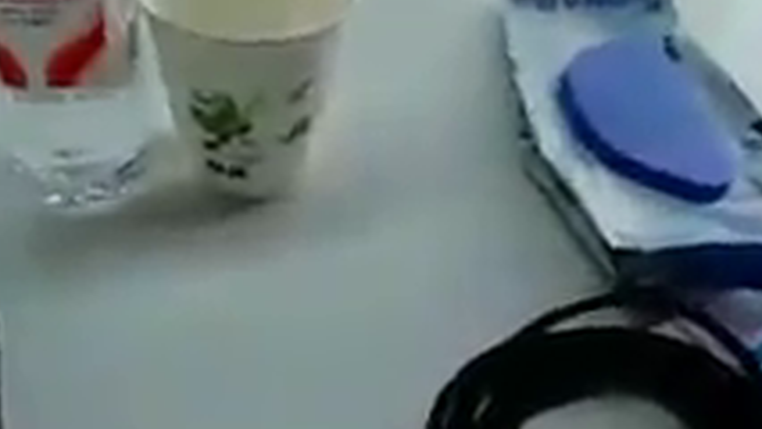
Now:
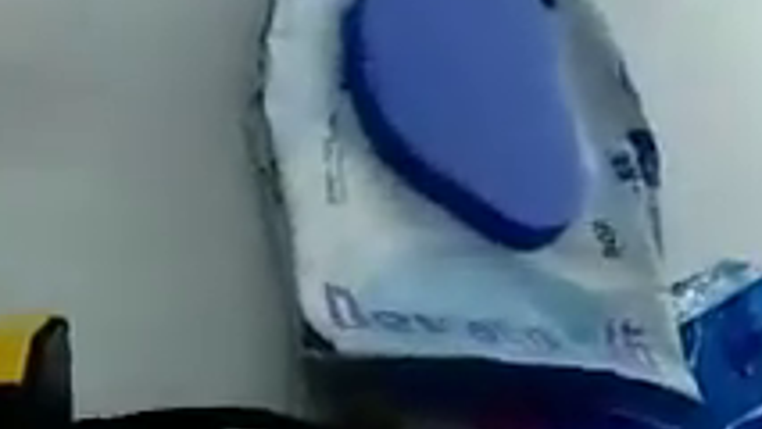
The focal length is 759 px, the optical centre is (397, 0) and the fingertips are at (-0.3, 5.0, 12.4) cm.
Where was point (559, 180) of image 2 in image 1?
[718, 160]
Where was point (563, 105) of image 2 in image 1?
[706, 116]
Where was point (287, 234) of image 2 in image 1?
[583, 216]
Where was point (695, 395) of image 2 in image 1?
out of view
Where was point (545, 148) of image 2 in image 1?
[704, 143]
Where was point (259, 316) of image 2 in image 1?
[576, 270]
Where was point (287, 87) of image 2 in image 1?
[548, 141]
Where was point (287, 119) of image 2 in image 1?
[556, 157]
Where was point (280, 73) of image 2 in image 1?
[541, 134]
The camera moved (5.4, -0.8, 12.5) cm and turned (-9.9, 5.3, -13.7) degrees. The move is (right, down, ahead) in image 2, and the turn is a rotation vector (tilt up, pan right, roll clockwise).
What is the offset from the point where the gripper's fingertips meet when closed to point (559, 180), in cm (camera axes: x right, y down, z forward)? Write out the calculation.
Match in image 1: (718, 160)
Lens distortion: too large to triangulate
Depth by eye ≈ 21.1 cm
Right of the camera ≈ 4.7 cm
Down from the camera ≈ 5.2 cm
Offset = (right, down, depth) - fingertips = (4.7, 5.2, 21.1) - (-0.3, 5.0, 12.4) = (5.0, 0.2, 8.7) cm
Between the fingers? no
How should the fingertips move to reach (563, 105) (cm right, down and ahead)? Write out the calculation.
Match in image 1: (706, 116)
Lens distortion: too large to triangulate
Depth by eye ≈ 23.4 cm
Right of the camera = (x - centre x) * depth / focal length = (563 - 397) * 23.4 / 759 = 5.1 cm
Down from the camera = (y - centre y) * depth / focal length = (105 - 0) * 23.4 / 759 = 3.2 cm
Offset = (right, down, depth) - fingertips = (5.1, 3.2, 23.4) - (-0.3, 5.0, 12.4) = (5.4, -1.8, 11.0) cm
Between the fingers? no
